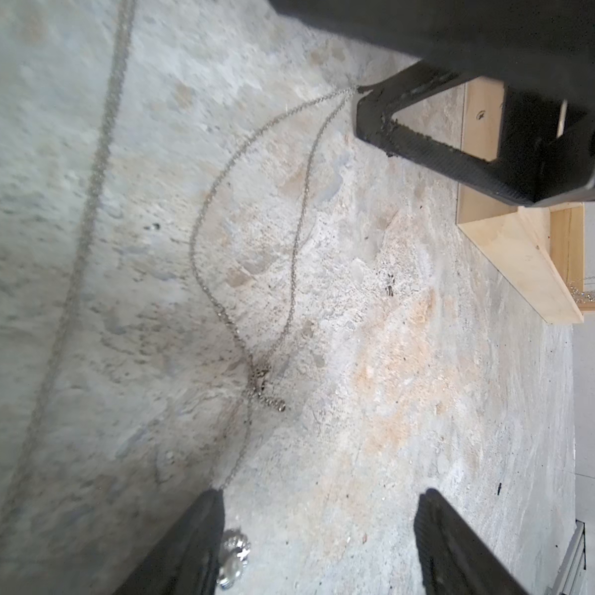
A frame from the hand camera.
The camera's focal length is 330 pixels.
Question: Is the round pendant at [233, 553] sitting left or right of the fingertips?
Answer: left

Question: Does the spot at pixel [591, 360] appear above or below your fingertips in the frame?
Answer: above

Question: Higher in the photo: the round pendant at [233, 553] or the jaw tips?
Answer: the jaw tips

